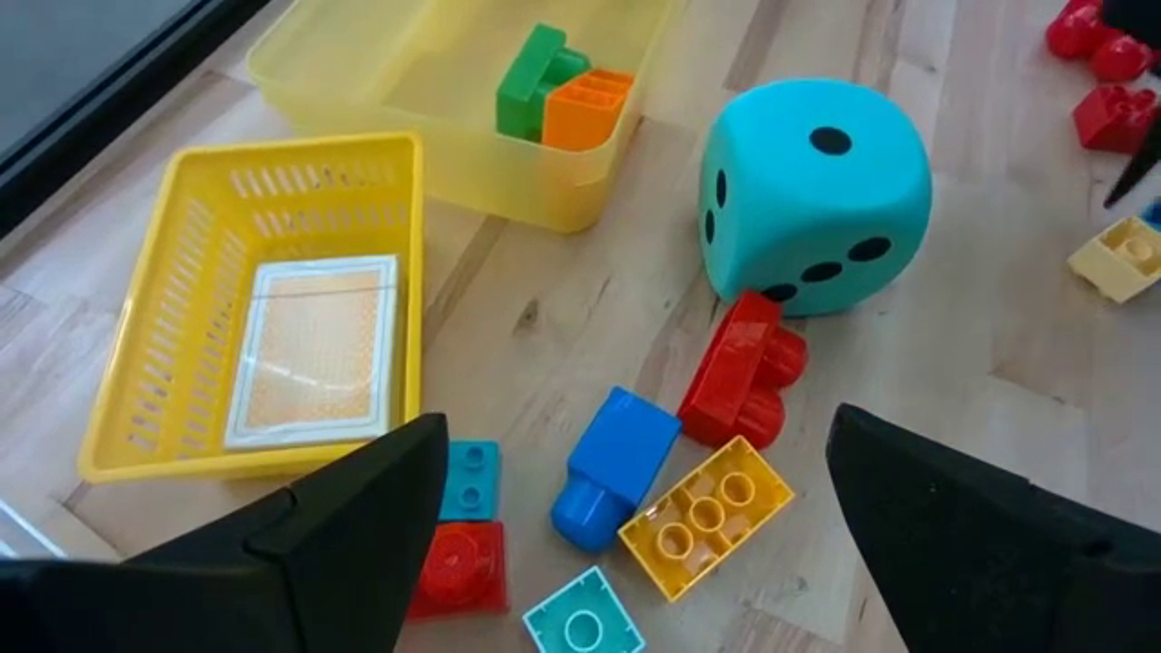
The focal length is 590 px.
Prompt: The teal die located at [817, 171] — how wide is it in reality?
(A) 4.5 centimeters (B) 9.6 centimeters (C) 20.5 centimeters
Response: B

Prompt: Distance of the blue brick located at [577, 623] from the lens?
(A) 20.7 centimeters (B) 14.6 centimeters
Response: A

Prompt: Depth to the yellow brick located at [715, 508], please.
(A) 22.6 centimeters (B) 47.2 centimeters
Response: A

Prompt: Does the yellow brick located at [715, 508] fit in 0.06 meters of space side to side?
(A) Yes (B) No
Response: A

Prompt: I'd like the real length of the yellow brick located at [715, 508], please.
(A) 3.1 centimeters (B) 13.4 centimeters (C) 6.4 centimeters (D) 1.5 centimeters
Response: C

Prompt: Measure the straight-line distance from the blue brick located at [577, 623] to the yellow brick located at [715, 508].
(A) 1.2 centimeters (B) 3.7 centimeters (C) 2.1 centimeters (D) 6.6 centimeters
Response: D

